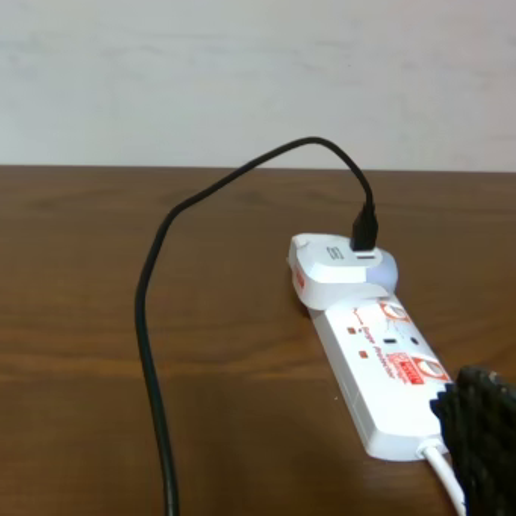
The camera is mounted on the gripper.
Prompt: Figure out whether the socket at 374,356 lies left or right of the hand.
Response: Right

Prompt: I'm aiming for the white adapter at 333,262: left or right from here?
Response: Right

Prompt: Report the depth value at the socket at 374,356.
Response: 0.310 meters

